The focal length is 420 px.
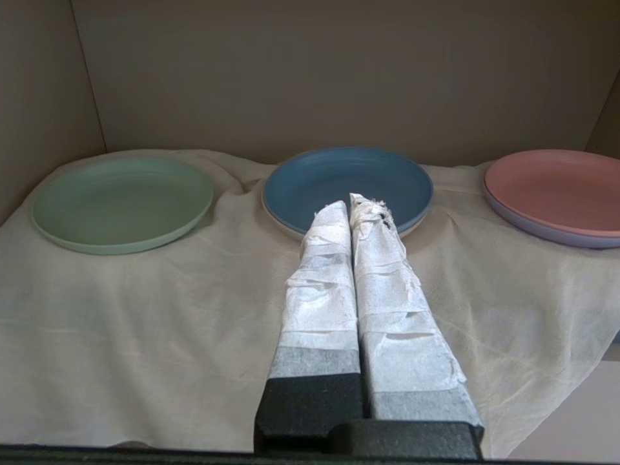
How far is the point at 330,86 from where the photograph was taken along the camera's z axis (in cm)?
64.6

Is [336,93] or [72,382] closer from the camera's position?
[72,382]

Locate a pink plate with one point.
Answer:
(578, 193)

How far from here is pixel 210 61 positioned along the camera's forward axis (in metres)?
0.634

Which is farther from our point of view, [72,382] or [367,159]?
[367,159]

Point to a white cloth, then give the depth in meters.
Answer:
(158, 309), 0.427 meters

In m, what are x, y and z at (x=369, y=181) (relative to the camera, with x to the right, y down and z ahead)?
(0.078, -0.067, 0.544)

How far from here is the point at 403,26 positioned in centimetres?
59.5

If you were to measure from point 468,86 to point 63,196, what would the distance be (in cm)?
58.7

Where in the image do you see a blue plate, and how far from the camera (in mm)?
[345,177], 551 mm

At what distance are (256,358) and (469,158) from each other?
1.608ft

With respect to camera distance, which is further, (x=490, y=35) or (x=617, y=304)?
(x=490, y=35)

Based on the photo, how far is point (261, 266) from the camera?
0.433 meters

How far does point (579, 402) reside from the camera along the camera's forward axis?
0.487 meters

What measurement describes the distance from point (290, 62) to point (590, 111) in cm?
47.5

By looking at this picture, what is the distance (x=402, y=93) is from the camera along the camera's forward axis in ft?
2.116

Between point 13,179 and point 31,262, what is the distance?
5.12 inches

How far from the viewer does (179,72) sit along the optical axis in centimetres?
64.5

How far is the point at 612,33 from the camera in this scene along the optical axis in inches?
22.94

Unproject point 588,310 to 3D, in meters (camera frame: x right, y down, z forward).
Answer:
(0.293, 0.082, 0.429)
